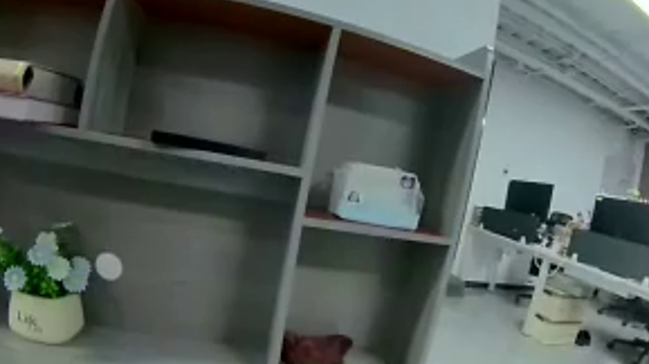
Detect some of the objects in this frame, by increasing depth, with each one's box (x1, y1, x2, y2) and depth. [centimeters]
white box: [328, 162, 424, 229], 50.6 cm
white box: [534, 290, 586, 324], 246.0 cm
white box: [521, 317, 582, 346], 248.4 cm
black computer monitor: [505, 180, 555, 220], 295.5 cm

